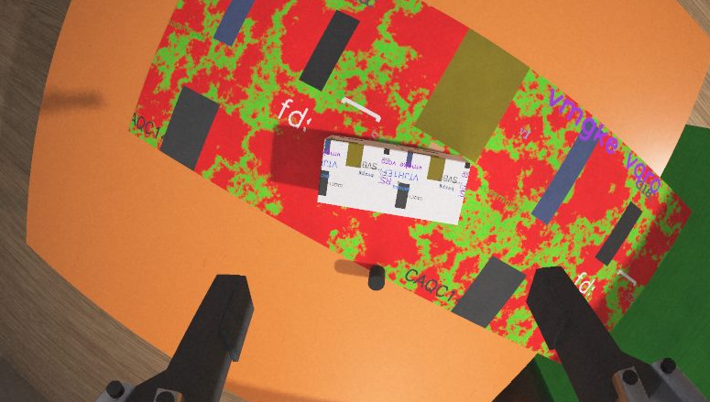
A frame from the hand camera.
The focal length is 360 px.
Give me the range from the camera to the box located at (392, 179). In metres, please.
0.308
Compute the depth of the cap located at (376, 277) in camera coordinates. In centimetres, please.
35.0
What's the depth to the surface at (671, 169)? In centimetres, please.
52.9
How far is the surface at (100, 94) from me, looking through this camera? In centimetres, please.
35.4
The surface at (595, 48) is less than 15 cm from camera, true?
No.
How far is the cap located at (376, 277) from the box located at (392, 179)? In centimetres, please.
10.3
